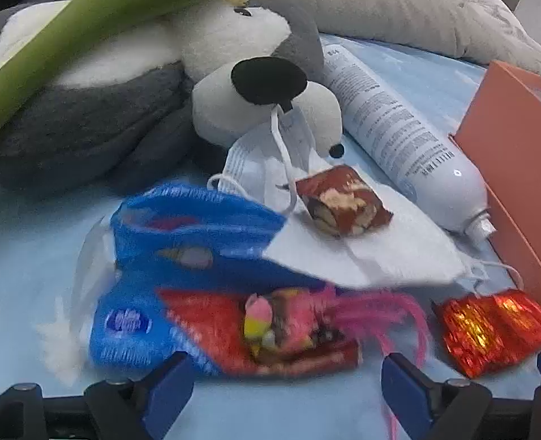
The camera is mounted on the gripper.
- How distant is the point at (x=411, y=392) from the point at (x=515, y=291), in cm? Roughly is fine. Format: JSON
- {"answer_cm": 21}
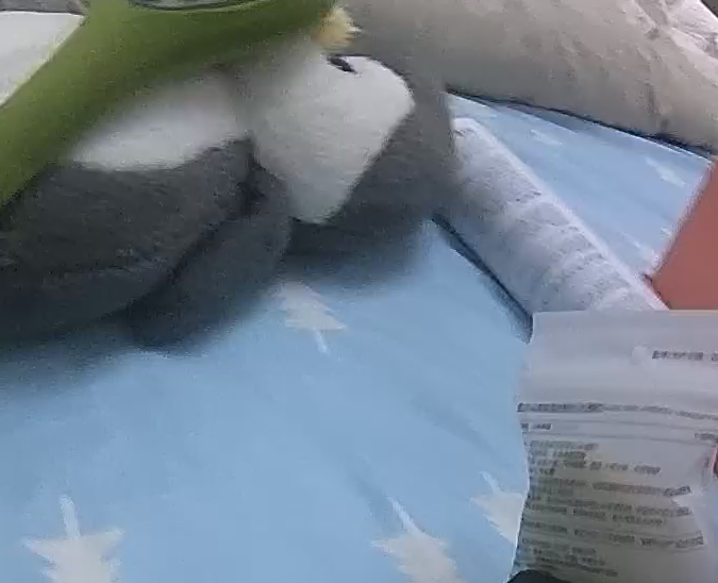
- How distant is the point at (x=10, y=305) from the point at (x=584, y=154), in cm? Roughly is fine. Format: JSON
- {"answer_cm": 50}
